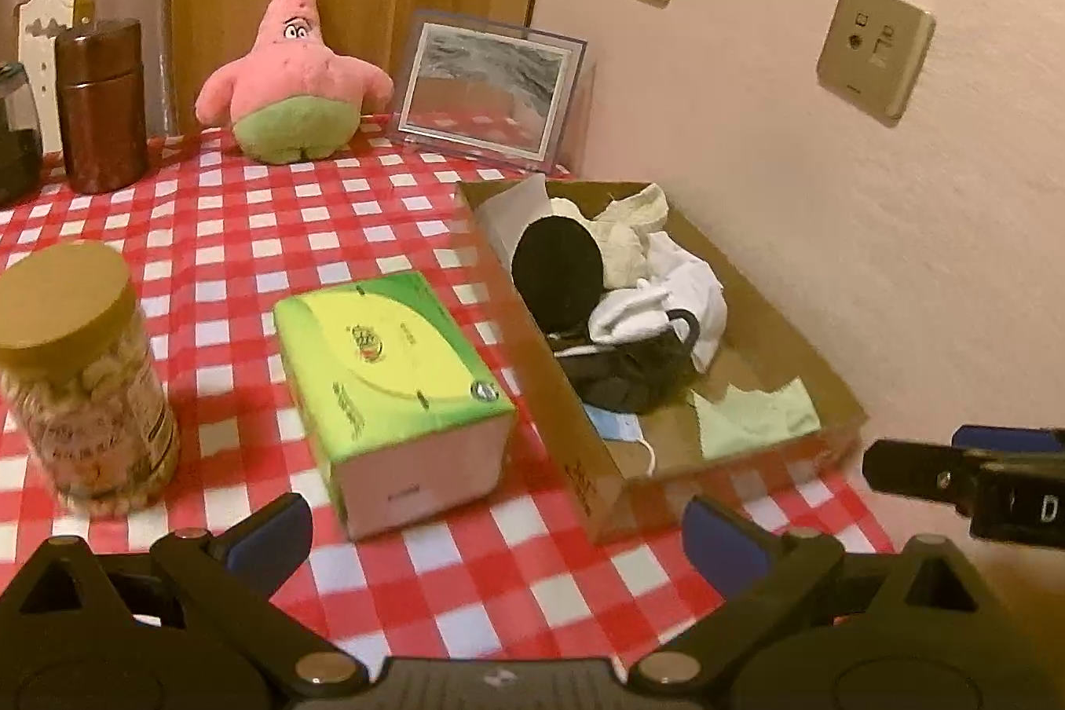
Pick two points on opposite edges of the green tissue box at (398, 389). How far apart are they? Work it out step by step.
Real size ~ 14.5 cm
Endpoints: (360, 282), (443, 513)
Size in the image = sqrt((443 - 360)**2 + (513 - 282)**2) = 245 px
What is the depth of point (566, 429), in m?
0.343
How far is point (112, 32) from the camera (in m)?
0.459
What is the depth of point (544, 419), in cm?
37.5
